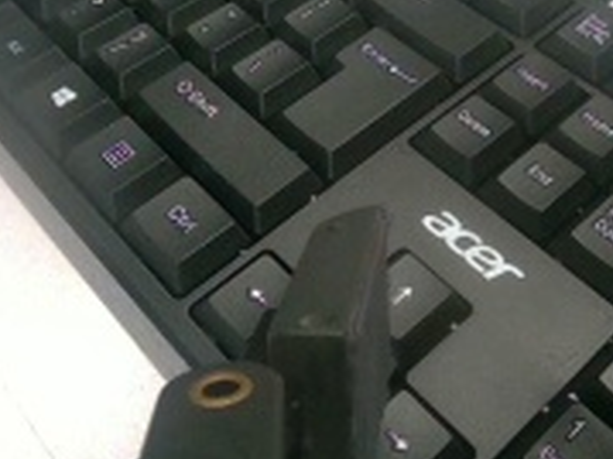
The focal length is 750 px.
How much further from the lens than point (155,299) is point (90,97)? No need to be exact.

3 cm

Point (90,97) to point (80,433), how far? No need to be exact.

7 cm

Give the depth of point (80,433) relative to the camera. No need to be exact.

15 cm

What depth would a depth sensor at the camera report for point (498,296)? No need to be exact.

13 cm

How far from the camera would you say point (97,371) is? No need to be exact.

16 cm

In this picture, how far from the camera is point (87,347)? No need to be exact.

16 cm

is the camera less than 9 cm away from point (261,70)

no

